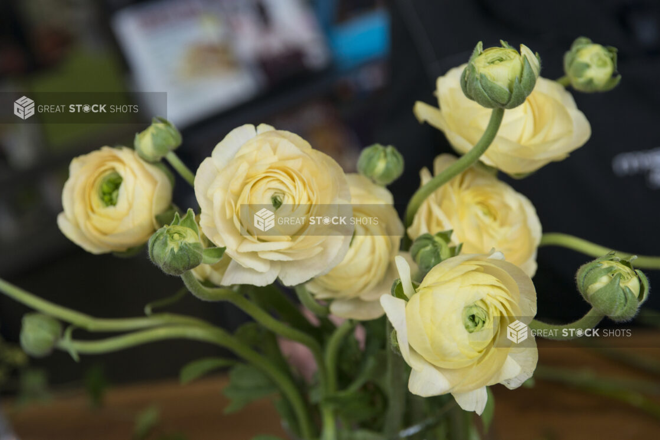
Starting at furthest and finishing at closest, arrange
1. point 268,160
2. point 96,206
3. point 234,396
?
point 234,396 → point 96,206 → point 268,160

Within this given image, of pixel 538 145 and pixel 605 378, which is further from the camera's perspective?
pixel 605 378

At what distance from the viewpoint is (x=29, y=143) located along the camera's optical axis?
1455 mm

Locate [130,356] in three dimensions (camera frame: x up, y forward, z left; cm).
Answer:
(-30, 140, 44)

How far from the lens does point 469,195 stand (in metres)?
0.26

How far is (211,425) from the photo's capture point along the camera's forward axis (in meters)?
0.53

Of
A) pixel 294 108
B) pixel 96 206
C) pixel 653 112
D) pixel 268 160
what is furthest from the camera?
pixel 294 108

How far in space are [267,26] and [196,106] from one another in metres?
0.18

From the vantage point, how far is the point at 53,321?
29 cm

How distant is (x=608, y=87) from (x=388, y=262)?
0.38 ft

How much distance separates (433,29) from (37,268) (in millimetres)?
1233

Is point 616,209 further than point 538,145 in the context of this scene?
Yes

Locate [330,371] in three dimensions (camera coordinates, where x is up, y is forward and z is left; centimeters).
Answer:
(-7, 28, 0)

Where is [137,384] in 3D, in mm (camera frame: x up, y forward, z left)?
(-157, 604, 183)

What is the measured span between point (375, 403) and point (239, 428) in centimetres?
26

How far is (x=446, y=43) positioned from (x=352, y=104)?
1.72 ft

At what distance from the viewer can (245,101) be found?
1.00 metres

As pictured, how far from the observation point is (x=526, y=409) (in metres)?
0.51

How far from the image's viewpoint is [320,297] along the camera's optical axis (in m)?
0.25

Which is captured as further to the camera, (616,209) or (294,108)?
(294,108)

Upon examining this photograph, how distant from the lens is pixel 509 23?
2.27ft

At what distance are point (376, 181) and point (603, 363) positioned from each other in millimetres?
383

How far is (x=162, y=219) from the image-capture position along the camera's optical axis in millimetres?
252
